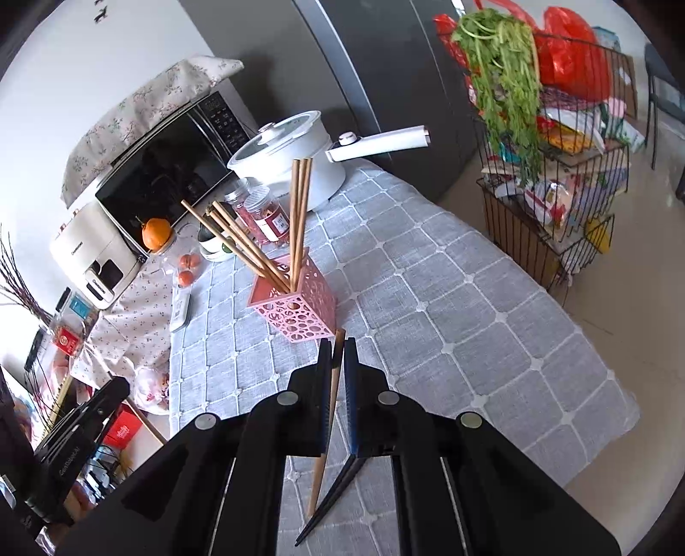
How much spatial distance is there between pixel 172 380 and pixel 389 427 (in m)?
0.511

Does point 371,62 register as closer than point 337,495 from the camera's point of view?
No

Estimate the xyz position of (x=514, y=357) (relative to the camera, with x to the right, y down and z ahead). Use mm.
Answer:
(184, 78, 222)

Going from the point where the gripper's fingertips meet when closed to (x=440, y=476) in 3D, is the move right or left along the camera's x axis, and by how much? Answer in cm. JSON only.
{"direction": "right", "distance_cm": 2.4}

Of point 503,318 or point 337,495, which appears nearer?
point 337,495

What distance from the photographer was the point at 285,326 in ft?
1.102

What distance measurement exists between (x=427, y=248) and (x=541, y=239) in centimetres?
27.1

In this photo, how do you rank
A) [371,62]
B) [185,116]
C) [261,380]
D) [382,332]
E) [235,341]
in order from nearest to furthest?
[382,332]
[261,380]
[235,341]
[371,62]
[185,116]

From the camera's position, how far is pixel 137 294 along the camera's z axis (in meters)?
0.643

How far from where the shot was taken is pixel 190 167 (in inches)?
23.62

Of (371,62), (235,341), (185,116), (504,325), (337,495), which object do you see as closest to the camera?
(337,495)

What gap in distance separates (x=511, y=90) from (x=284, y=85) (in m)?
0.676

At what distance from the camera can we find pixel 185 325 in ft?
1.655

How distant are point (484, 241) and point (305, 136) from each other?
368 millimetres

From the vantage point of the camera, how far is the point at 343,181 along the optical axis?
0.567 meters

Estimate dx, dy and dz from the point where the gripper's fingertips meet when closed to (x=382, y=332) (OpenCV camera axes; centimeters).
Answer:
(5.5, 2.6, 19.1)

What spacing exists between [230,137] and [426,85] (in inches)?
24.36

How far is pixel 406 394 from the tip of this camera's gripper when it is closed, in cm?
16.8

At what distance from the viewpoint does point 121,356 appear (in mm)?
621

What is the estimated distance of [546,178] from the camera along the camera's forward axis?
0.317 meters

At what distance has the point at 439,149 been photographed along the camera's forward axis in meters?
0.770

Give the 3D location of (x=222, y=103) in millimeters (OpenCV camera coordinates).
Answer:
(-326, -507, 566)

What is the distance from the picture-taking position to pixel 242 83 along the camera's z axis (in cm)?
73.2

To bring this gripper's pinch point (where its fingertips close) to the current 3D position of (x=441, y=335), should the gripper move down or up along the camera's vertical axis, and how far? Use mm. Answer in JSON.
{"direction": "down", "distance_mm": 24}

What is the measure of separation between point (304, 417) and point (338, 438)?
8.71 inches

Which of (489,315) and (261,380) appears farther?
(261,380)

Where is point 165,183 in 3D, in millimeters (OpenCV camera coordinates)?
(-470, -270, 569)
